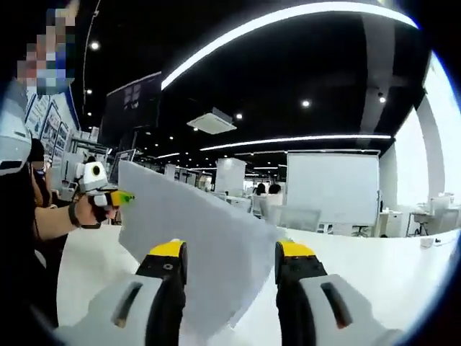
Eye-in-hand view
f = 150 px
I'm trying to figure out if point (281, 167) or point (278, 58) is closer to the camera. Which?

point (278, 58)

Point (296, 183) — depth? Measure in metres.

1.22

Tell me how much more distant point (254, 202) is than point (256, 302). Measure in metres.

3.46

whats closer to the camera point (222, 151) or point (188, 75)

point (188, 75)

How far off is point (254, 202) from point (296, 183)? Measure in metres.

2.54

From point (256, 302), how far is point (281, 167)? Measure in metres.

2.91

